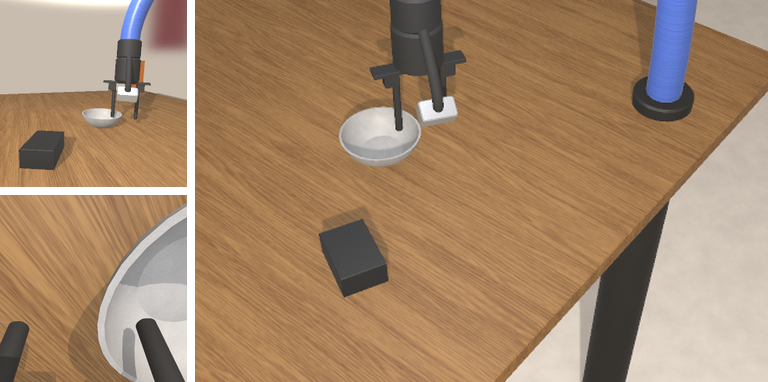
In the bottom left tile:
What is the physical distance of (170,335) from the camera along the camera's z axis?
0.401 feet

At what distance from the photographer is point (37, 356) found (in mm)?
137

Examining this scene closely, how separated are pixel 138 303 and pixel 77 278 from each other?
0.134 feet

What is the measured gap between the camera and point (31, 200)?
0.08m

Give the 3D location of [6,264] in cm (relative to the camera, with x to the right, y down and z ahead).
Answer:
(-4.7, -1.3, 9.5)

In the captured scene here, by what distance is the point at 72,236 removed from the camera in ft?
0.30

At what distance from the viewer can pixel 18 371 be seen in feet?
0.48

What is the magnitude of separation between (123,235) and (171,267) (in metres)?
0.03

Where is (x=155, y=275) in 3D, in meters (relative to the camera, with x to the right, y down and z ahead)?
(0.035, -0.008, 0.102)

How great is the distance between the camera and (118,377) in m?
0.16

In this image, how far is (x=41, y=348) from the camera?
13.3 cm

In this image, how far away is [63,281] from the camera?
104 millimetres

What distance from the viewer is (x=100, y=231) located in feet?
0.30

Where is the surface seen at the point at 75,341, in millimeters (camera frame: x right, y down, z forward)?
(-13, 39, 132)
